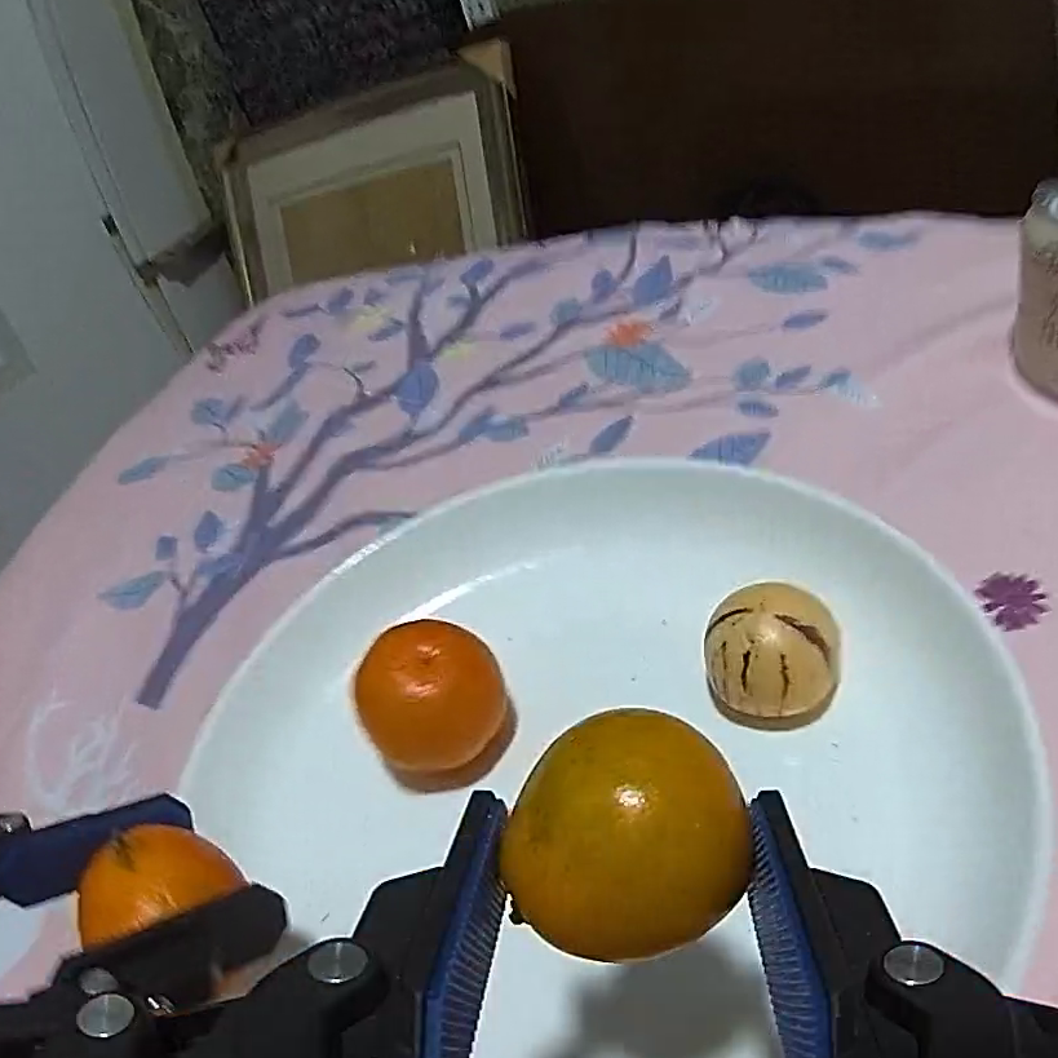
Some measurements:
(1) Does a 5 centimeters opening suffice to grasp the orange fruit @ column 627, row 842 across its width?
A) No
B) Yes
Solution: B
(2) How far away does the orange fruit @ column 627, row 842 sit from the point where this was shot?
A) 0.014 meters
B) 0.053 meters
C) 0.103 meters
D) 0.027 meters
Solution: C
